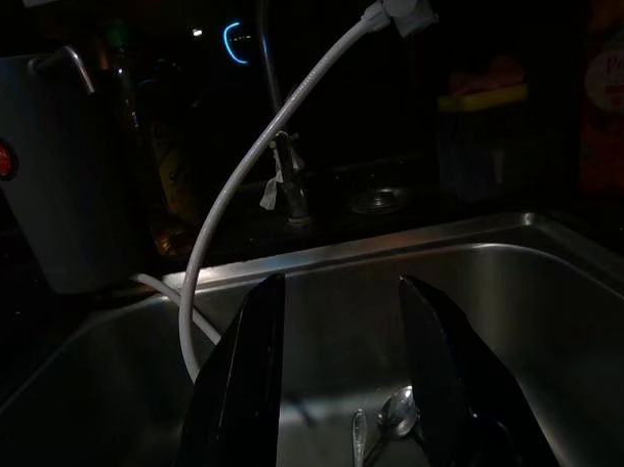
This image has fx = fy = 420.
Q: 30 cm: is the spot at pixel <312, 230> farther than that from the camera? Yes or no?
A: yes
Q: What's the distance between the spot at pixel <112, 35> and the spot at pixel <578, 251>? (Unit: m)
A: 0.50 m
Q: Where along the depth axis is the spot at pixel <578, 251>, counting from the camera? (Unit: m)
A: 0.37 m
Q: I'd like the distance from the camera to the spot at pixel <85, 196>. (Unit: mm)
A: 401 mm
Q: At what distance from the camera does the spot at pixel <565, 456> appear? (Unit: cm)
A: 37 cm
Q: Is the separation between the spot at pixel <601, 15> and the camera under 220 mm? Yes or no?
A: no
